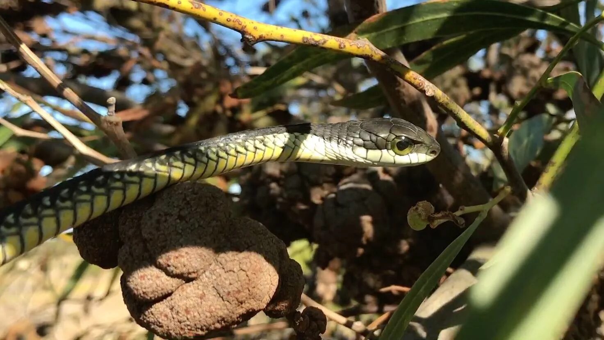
estimated depth of the cracked seed pod at (195, 264): 9.3 inches
the narrow leaf at (431, 277) depth (from camera): 10.0 inches
farther object (the spot at (559, 228) | the spot at (109, 198)): the spot at (109, 198)
the spot at (559, 228) to the narrow leaf at (431, 277) straight line: 4.1 inches
spatial distance the cracked seed pod at (195, 264) to the spot at (584, 254): 5.1 inches
depth at the spot at (393, 226): 14.9 inches
